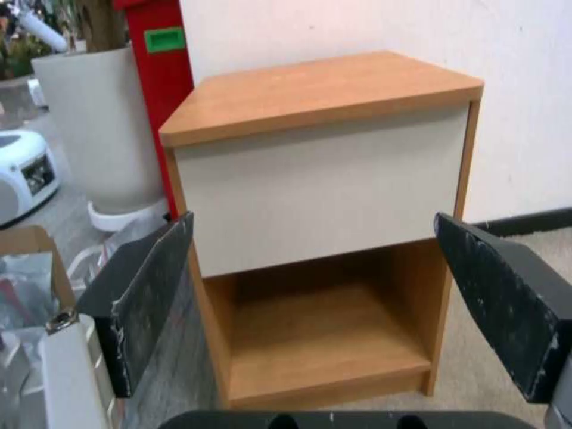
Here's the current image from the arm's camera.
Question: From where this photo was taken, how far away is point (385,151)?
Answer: The depth is 35.6 centimeters.

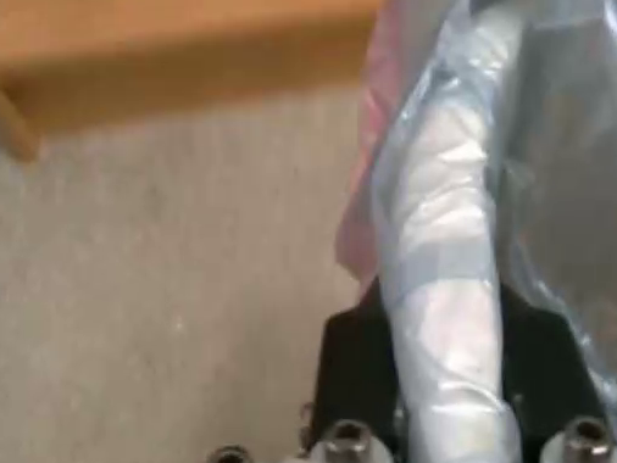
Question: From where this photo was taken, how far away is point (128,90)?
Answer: The depth is 45.3 centimeters.

